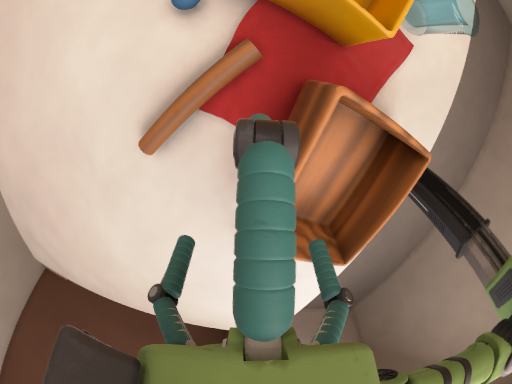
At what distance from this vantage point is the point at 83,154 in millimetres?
319

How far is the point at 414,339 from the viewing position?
49.35 inches

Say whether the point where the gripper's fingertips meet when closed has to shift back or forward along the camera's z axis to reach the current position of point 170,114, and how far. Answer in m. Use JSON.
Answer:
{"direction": "forward", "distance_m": 0.131}

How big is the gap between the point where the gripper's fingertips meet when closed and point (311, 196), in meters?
0.272

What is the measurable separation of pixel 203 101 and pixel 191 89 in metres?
0.026

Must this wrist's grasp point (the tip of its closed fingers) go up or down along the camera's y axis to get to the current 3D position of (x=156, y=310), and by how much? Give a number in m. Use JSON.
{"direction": "down", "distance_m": 0.052}

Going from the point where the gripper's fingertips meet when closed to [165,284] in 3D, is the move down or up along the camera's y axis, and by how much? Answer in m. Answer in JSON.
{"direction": "down", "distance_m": 0.042}

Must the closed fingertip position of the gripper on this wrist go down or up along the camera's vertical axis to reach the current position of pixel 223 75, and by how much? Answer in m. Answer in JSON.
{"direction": "up", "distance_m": 0.171}

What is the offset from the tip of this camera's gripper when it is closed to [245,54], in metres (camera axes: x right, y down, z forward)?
(-0.012, -0.194, 0.087)

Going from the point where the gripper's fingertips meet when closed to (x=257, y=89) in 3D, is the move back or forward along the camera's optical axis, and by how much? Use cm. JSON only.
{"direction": "forward", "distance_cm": 14.7}

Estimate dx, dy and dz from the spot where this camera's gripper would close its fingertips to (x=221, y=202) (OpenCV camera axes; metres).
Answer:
(-0.068, 0.007, 0.266)

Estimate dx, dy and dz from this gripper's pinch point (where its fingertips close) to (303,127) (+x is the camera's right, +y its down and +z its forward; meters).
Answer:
(0.059, -0.092, 0.097)

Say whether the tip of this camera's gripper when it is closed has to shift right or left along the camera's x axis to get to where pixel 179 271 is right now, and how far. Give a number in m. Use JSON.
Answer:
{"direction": "left", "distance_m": 0.047}

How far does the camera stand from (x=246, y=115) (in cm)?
30.0

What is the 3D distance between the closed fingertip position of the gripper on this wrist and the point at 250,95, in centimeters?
22.3

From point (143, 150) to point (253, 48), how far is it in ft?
0.764

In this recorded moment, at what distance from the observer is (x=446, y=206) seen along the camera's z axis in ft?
1.509

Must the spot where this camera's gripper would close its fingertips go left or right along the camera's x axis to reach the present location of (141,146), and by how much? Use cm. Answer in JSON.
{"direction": "left", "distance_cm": 19.0}

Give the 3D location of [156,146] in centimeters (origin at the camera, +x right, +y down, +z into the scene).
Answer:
(-16.5, -7.5, 29.5)

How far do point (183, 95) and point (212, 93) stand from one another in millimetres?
43
